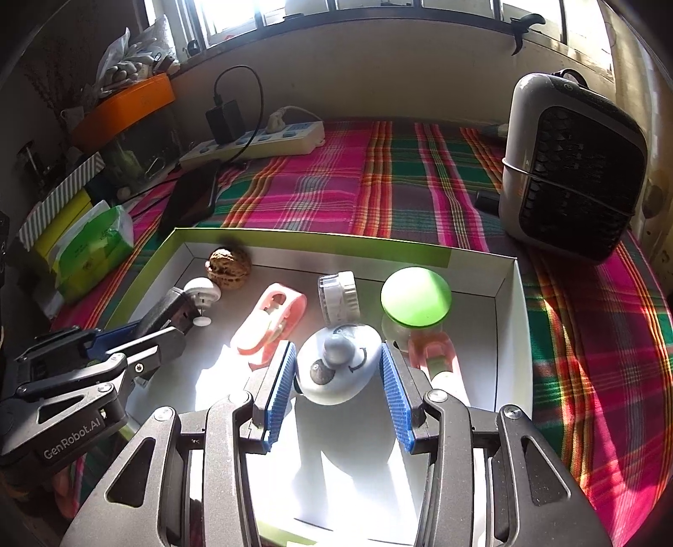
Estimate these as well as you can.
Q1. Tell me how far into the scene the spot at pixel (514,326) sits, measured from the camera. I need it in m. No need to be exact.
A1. 0.10 meters.

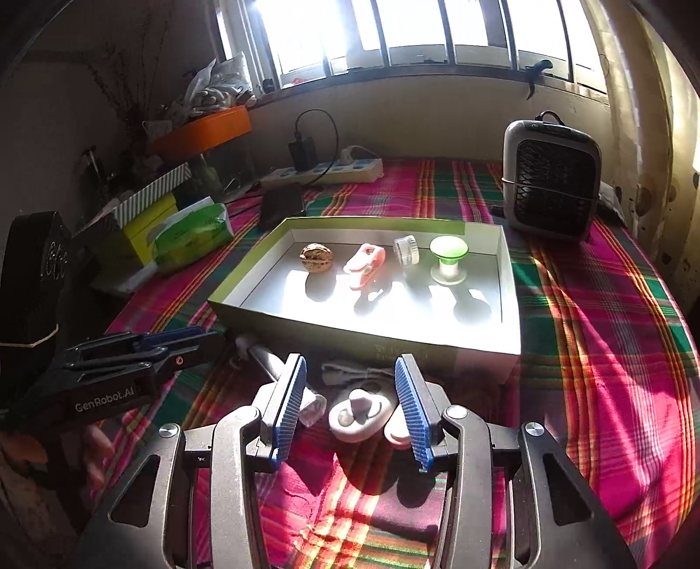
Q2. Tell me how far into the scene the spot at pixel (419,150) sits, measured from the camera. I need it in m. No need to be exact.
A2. 0.52 meters.

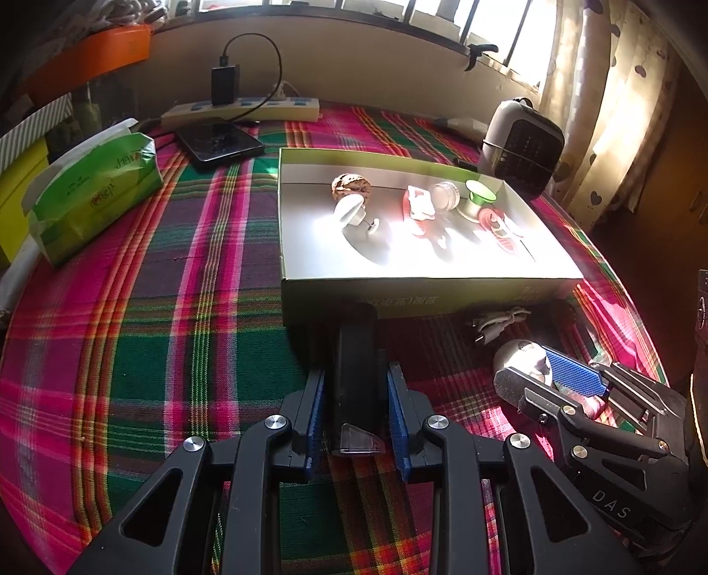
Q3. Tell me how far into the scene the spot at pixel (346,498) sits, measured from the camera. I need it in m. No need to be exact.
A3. 0.09 meters.

